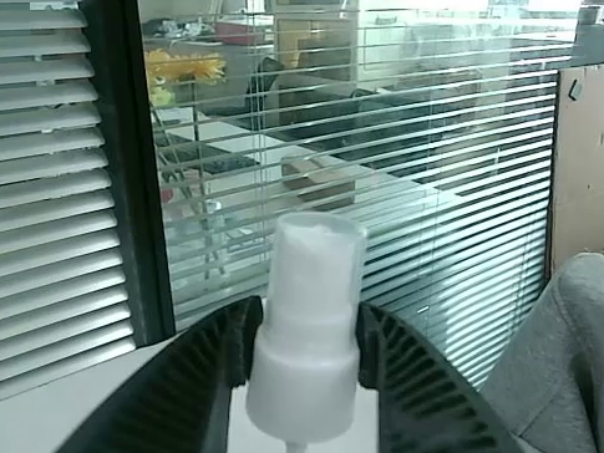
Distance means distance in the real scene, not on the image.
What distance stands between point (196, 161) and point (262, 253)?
172 mm

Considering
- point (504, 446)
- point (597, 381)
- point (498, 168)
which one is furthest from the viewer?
point (498, 168)

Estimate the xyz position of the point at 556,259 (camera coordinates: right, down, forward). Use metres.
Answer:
(0.493, 0.064, 1.077)

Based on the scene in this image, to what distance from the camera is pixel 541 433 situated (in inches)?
18.27

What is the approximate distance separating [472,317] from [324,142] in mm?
526

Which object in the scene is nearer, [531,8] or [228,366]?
[228,366]

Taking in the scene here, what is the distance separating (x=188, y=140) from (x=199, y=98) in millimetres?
49

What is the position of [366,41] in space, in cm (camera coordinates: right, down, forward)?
(8.7, -24.8, 75.0)

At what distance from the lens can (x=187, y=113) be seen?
2.121 ft

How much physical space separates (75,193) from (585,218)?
3.068ft

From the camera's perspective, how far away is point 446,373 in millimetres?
105

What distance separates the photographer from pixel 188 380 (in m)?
0.102

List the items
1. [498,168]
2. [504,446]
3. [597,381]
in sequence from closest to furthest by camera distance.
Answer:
1. [504,446]
2. [597,381]
3. [498,168]

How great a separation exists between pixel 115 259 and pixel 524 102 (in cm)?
72.2

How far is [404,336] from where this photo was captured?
11.7 centimetres

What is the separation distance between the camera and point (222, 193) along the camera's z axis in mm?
712

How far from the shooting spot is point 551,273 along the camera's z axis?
110.2 centimetres

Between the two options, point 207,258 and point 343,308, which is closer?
point 343,308

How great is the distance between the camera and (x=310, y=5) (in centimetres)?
68.4

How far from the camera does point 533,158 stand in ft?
3.352

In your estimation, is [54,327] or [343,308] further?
[54,327]

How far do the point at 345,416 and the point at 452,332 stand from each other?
0.995 meters

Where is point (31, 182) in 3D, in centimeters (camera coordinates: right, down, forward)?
(-26.8, -4.4, 56.9)
